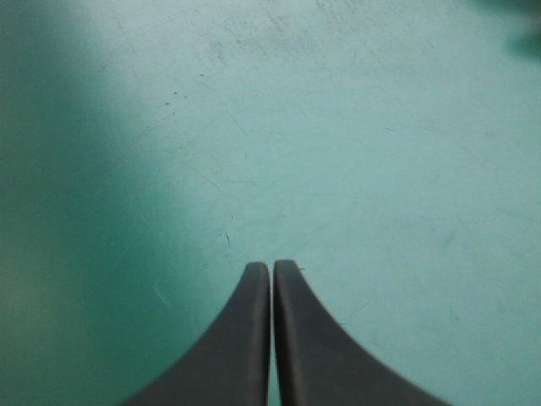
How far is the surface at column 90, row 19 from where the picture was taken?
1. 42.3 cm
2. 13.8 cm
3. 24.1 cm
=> 1
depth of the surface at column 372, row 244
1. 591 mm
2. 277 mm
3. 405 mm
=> 2
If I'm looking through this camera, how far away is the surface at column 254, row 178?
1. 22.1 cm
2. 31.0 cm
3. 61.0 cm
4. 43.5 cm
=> 2
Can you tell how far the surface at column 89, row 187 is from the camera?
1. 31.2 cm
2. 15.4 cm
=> 1
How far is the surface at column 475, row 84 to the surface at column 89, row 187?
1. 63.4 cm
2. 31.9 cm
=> 2
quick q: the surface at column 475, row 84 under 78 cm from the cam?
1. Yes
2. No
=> 1
